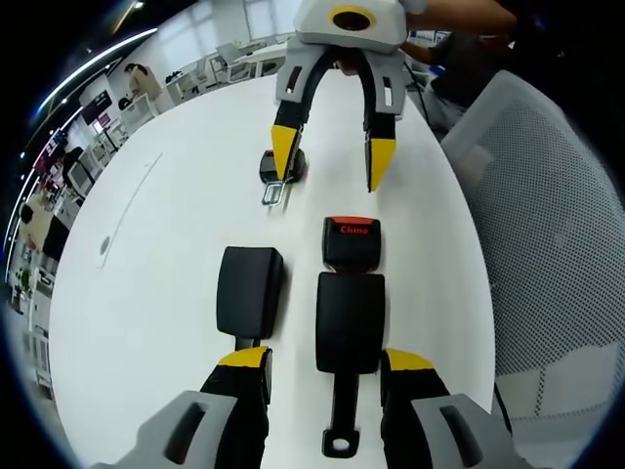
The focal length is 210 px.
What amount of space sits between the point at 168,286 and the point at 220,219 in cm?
10.3

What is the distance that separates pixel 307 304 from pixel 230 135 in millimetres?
324

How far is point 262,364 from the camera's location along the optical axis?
0.084 meters

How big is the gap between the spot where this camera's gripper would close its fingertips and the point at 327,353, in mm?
23

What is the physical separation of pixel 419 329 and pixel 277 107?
434 millimetres

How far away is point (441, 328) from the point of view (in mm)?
154

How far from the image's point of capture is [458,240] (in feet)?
0.619

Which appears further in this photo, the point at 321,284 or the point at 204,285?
the point at 204,285

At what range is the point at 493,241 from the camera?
0.193 meters

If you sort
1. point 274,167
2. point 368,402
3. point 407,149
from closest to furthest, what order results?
1. point 368,402
2. point 274,167
3. point 407,149

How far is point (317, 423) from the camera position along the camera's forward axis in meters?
0.127

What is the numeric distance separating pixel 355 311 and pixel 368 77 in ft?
0.612

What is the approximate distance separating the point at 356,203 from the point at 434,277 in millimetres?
110

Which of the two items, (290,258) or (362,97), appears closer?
(290,258)

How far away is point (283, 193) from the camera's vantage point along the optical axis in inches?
9.01

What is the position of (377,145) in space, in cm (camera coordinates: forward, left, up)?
(14.8, -4.5, 8.4)

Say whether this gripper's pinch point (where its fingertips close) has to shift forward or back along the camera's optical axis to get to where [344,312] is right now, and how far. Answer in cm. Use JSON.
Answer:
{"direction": "forward", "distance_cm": 2.4}

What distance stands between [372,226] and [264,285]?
100mm

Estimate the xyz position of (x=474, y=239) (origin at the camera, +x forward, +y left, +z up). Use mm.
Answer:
(187, -172, 11)

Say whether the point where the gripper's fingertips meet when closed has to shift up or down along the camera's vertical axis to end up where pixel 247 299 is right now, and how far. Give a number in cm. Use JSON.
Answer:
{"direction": "up", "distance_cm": 2.0}

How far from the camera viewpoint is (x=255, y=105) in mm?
362

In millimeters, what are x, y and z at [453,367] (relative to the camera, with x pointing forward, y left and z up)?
(136, -119, -106)

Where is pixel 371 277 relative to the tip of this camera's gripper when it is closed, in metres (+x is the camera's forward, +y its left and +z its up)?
(0.031, -0.033, 0.038)

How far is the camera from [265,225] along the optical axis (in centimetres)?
21.3

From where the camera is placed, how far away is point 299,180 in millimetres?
238

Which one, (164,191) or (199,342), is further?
(164,191)

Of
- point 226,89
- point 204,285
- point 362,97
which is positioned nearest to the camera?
point 204,285
